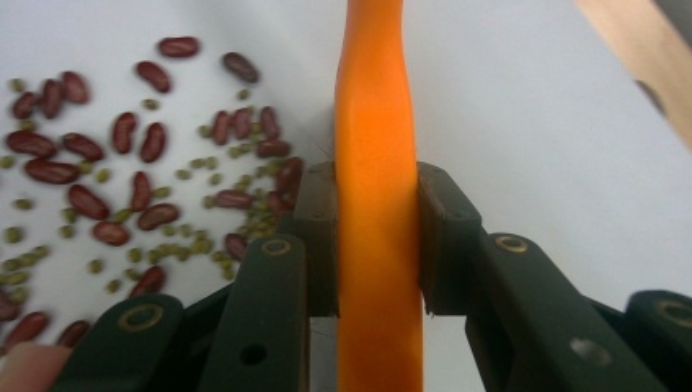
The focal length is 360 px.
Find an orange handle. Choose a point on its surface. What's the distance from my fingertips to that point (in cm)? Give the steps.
Where the fingertips would meet: pixel (373, 216), depth ≈ 11.2 cm
Orange handle: pixel (381, 320), depth ≈ 8.0 cm
Forward = object depth - fingertip depth = 8.0 - 11.2 = -3.2 cm
Right of the fingertips ≈ -0.1 cm
Down from the fingertips ≈ 2.2 cm
Straight-line distance = √(forward² + right² + down²) = √((-3.2)² + (-0.1)² + 2.2²) = 3.9 cm
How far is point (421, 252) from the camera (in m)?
0.082
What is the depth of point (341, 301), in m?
0.081
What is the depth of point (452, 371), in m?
0.162
